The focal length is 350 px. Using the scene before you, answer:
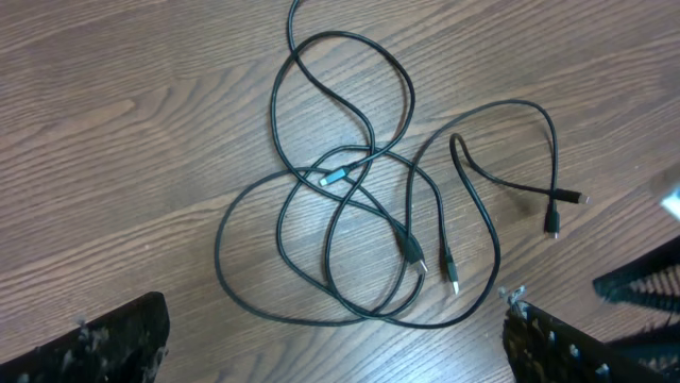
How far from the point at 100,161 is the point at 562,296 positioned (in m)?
0.51

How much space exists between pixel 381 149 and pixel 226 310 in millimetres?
222

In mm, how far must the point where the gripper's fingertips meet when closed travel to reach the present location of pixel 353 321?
274

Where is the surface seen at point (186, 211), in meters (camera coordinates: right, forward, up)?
(-0.153, 0.342, -0.019)

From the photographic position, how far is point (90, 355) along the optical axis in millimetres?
66

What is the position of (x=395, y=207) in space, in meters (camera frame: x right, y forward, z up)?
(0.058, 0.370, -0.017)

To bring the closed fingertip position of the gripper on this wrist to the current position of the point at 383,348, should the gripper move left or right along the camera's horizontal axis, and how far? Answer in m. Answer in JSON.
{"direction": "right", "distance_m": 0.044}

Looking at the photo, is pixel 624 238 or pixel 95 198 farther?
pixel 624 238

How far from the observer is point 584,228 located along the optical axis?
39.8cm

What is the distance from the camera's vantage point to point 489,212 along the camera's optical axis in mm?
383

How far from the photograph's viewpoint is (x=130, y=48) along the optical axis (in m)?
0.35

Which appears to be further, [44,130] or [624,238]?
[624,238]

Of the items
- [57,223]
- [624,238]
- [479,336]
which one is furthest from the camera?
[624,238]

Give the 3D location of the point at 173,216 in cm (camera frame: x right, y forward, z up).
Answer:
(-16.5, 34.0, -2.4)

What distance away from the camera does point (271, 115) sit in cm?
35.8

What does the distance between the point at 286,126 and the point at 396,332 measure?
0.801ft

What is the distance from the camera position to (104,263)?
1.077 ft

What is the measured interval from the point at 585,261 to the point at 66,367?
47.3 cm

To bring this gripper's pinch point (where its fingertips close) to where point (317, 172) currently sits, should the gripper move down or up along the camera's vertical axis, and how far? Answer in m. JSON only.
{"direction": "up", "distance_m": 0.054}

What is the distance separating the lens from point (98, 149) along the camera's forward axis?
33.6cm

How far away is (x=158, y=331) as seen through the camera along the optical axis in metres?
0.09

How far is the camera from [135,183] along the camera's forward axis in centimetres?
33.8

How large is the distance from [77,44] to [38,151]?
0.11 metres

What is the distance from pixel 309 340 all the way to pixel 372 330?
0.213ft

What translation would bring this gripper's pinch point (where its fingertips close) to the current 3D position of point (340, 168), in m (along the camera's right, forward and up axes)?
(0.000, 0.258, 0.057)

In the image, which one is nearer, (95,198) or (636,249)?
(95,198)

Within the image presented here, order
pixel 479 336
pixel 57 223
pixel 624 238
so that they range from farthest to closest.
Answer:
pixel 624 238
pixel 479 336
pixel 57 223
